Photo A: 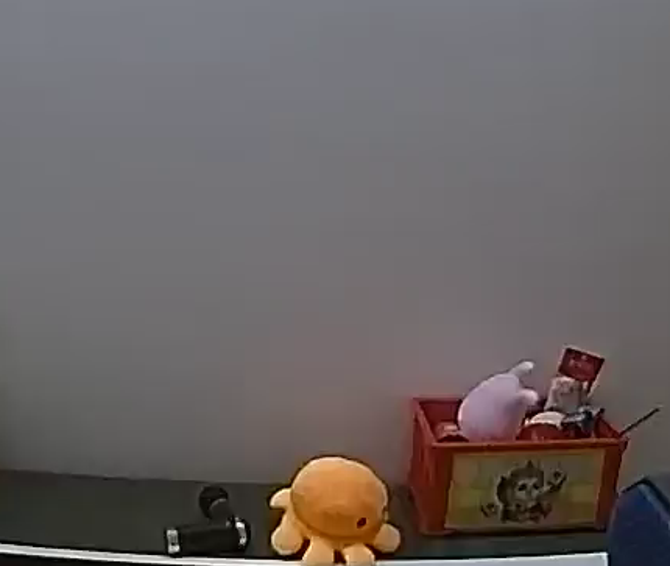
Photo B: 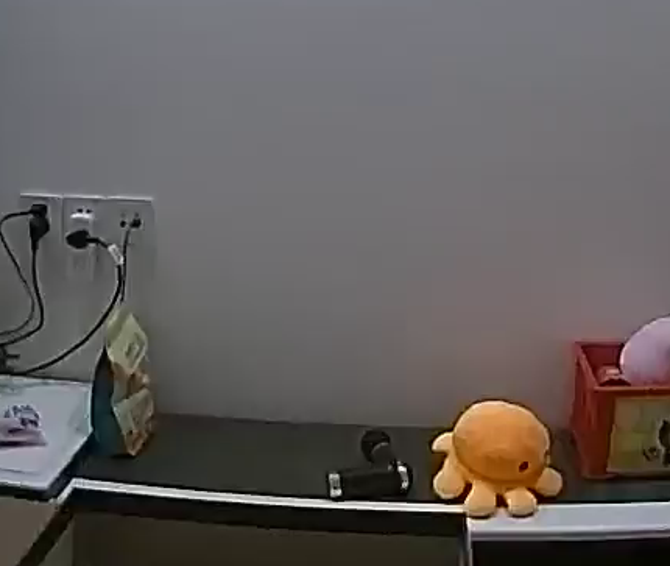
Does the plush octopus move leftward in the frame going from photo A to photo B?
no
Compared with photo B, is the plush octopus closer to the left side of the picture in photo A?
yes
